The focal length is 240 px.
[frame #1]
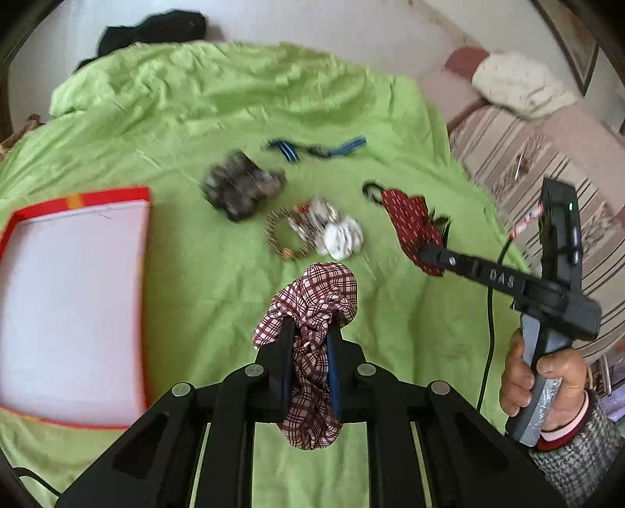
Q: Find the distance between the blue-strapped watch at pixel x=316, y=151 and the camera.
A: The depth is 0.442 m.
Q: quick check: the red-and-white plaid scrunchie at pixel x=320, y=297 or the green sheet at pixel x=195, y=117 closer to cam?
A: Should be the red-and-white plaid scrunchie.
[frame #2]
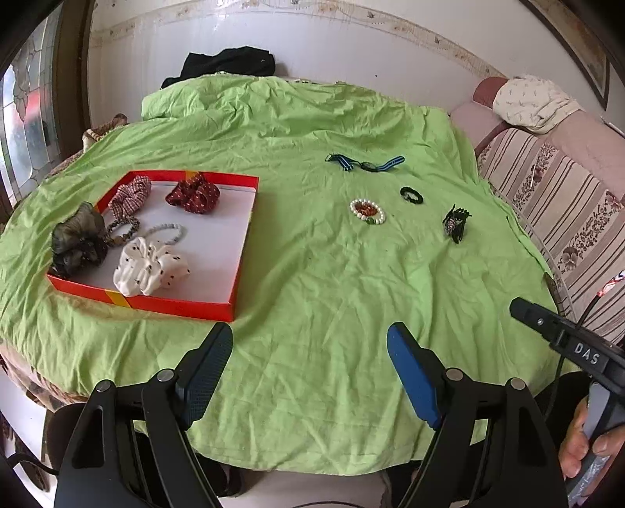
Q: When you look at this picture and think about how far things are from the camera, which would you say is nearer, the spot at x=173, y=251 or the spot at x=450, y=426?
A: I'd say the spot at x=450, y=426.
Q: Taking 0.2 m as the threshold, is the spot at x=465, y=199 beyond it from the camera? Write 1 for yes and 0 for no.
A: 1
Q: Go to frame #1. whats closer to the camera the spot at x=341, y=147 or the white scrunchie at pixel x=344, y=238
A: Looks like the white scrunchie at pixel x=344, y=238.
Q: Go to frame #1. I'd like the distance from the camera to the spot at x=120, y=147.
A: Its depth is about 0.298 m.
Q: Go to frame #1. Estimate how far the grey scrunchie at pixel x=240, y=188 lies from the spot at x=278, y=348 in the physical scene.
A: approx 0.207 m
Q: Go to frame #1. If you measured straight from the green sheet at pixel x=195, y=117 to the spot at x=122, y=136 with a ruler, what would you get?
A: Best guess: 0.163 m.
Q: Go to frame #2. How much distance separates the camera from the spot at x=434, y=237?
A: 0.403 m.
